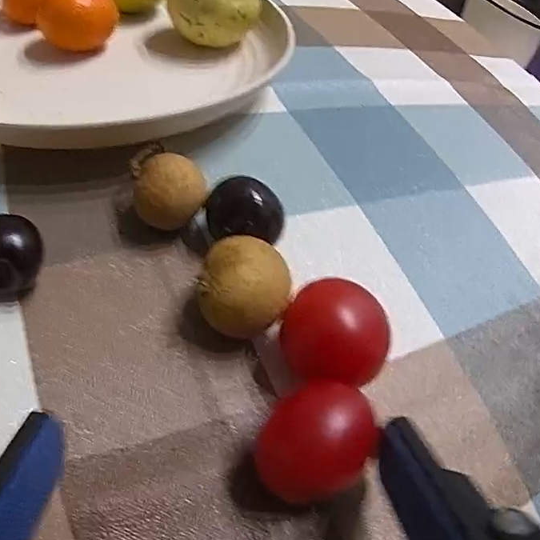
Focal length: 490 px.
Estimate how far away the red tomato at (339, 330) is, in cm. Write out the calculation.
True size ≈ 3.5 cm
Endpoints: (282, 322), (390, 337)
Size in pixels = √((390 − 282)² + (337 − 322)²) = 109 px
Depth = focal length × true size ÷ size in pixels = 490 × 3.5 ÷ 109 = 15.7 cm
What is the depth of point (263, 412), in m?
0.158
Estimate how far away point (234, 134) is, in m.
0.240
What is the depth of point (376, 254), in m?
0.204
